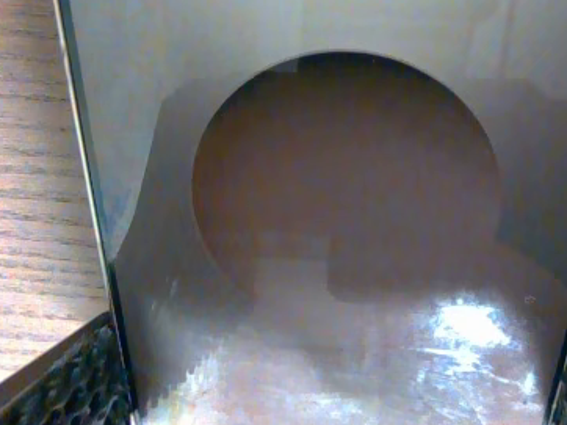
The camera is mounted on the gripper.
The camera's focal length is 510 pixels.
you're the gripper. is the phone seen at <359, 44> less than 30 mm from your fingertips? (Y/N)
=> N
